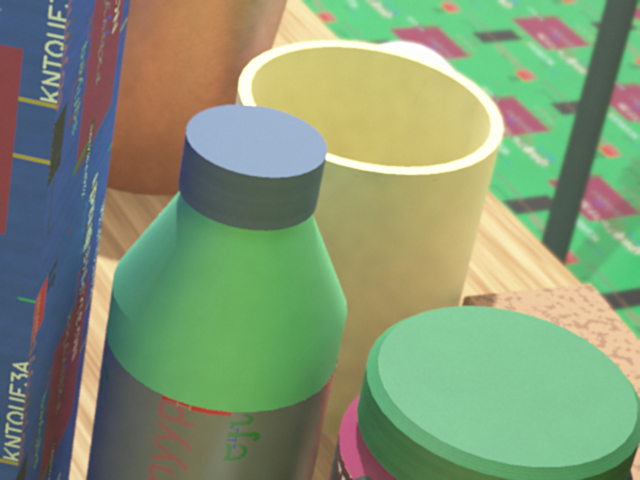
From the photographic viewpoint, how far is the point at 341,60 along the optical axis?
21.91 inches

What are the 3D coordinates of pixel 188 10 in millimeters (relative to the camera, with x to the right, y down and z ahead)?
(-39, -69, 588)

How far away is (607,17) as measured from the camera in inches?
67.02

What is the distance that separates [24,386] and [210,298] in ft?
0.14

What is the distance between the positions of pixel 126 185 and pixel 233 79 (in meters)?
0.05

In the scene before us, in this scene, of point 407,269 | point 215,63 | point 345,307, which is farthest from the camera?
point 215,63

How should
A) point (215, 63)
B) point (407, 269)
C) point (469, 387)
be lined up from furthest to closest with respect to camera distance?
1. point (215, 63)
2. point (407, 269)
3. point (469, 387)

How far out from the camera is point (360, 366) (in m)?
0.53

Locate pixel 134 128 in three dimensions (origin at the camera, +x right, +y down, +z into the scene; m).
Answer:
(-0.058, -0.035, 0.615)

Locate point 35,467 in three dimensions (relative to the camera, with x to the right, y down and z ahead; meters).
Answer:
(-0.063, 0.051, 0.435)

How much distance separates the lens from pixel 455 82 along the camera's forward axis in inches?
21.60

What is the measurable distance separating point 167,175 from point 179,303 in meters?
0.22

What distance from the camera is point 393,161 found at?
0.57 m

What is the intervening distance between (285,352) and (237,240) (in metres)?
0.03

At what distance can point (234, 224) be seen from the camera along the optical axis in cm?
40.5

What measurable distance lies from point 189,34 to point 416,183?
122 mm

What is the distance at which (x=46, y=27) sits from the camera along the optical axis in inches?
14.02

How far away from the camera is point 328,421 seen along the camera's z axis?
1.771 ft

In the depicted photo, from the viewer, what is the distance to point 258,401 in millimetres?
417

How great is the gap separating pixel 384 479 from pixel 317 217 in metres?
0.13

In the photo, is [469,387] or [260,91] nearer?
[469,387]

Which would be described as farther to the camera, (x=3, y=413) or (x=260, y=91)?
(x=260, y=91)

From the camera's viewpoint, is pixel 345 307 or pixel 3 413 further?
pixel 345 307
